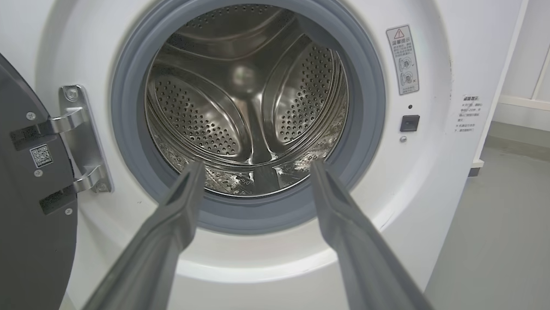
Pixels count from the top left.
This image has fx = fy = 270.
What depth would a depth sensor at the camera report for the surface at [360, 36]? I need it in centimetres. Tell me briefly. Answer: In this image, the depth of the surface at [360, 36] is roughly 30.3 cm.
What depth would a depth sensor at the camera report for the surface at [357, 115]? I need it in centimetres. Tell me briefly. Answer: In this image, the depth of the surface at [357, 115] is roughly 36.4 cm.
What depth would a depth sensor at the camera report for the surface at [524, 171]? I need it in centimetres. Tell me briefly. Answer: In this image, the depth of the surface at [524, 171] is roughly 119.9 cm.
